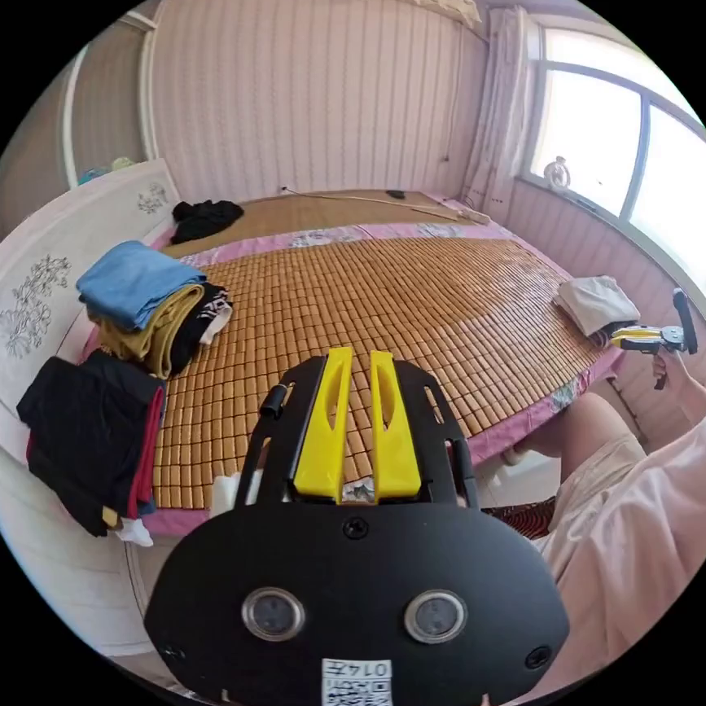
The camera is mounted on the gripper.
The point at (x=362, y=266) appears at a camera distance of 0.84 meters.
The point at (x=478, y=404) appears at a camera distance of 0.46 meters.
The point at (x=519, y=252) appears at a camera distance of 1.08 meters.
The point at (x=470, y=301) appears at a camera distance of 0.71 meters.
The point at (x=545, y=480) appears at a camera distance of 0.79 meters.
